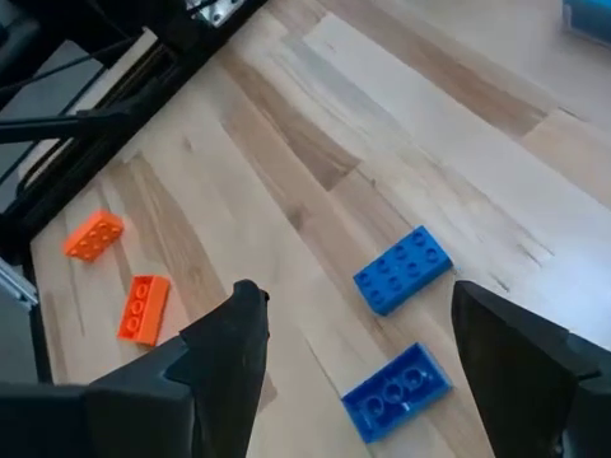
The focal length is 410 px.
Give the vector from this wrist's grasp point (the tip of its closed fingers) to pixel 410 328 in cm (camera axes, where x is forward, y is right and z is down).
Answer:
(18.2, 6.0, 5.1)

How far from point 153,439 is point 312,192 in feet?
1.102

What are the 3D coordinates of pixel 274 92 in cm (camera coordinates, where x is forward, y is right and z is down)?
(45.6, -3.4, -15.0)

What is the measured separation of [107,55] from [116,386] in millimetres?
750

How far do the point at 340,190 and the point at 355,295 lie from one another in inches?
3.81

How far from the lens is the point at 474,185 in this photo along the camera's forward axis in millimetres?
306

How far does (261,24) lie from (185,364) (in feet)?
1.725

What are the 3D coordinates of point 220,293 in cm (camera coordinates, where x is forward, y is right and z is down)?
(38.9, -7.8, 6.0)

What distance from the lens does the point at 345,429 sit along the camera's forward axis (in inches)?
11.33

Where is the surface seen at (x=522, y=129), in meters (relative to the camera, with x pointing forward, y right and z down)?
(0.302, 0.162, -0.074)

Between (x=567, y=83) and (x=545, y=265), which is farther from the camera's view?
(x=567, y=83)

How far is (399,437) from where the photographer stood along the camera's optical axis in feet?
0.882

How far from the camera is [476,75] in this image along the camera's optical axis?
33.8 cm

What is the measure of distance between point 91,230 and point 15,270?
0.170 m

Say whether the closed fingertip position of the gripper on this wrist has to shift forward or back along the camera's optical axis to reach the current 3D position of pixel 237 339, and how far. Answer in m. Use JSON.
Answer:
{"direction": "back", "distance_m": 0.031}

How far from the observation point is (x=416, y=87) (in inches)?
14.34

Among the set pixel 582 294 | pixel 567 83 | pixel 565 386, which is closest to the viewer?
pixel 565 386

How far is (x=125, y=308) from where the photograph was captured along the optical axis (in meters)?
0.413

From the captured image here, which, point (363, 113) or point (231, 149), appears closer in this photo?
point (363, 113)

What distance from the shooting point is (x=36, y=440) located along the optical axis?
0.123ft

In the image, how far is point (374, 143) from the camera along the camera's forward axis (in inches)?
14.33

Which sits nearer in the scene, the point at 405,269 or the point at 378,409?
the point at 378,409

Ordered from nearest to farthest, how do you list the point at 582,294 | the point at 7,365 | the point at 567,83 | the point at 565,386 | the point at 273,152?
1. the point at 565,386
2. the point at 582,294
3. the point at 567,83
4. the point at 273,152
5. the point at 7,365

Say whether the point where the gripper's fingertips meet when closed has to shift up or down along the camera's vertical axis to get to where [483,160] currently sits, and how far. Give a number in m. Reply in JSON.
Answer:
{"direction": "up", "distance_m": 0.071}

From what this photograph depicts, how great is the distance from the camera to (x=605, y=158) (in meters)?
0.267

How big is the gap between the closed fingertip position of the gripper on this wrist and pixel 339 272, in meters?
0.227

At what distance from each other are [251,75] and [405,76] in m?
0.194
